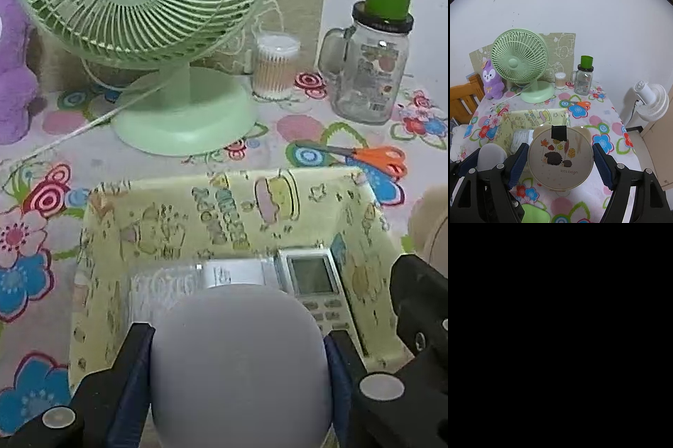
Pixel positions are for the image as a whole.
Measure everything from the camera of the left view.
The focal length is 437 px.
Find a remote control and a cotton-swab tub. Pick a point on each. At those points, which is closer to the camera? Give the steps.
Remote control: at (313, 277), depth ~ 32.8 cm
Cotton-swab tub: at (276, 60), depth ~ 50.0 cm
Comparison: 32.8 < 50.0
Closer: remote control
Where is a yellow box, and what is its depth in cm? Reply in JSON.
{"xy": [103, 239], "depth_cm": 28.3}
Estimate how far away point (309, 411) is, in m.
0.096
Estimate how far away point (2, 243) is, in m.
0.373
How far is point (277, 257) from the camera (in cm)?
34.4
